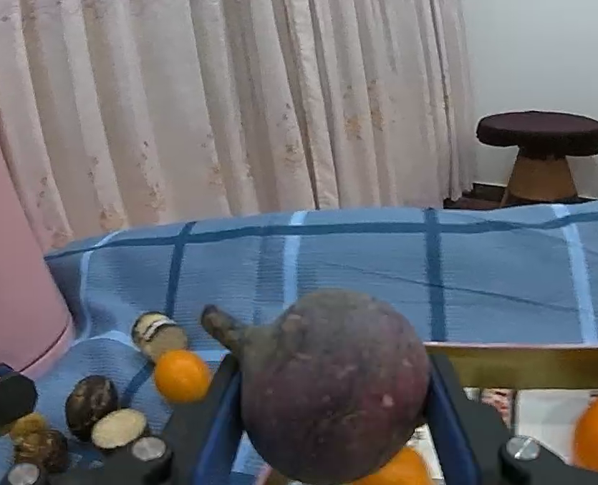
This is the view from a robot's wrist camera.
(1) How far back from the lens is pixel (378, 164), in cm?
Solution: Close to 184.6 centimeters.
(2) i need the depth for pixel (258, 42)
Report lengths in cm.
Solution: Close to 125.5 centimeters.
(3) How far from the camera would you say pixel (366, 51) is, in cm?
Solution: 169.0 centimeters or so.
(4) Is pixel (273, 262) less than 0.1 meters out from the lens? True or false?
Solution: false
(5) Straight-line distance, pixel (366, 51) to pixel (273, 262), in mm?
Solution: Approximately 1606 millimeters.
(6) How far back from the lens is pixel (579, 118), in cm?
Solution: About 174.4 centimeters from the camera.
